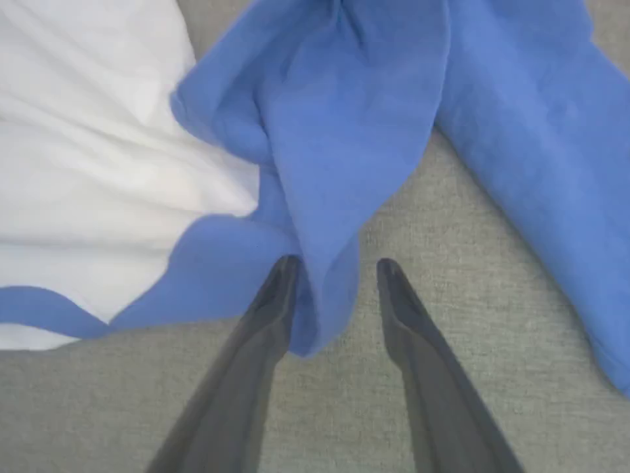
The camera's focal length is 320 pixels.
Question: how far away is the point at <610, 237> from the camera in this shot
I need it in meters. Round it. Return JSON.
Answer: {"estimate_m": 0.12}

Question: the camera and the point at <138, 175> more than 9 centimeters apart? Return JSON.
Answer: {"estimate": true}

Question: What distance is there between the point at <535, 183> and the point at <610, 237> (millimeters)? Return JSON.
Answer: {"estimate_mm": 38}

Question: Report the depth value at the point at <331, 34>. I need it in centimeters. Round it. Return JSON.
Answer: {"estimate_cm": 14}

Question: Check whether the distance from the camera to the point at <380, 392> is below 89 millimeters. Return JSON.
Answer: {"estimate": false}

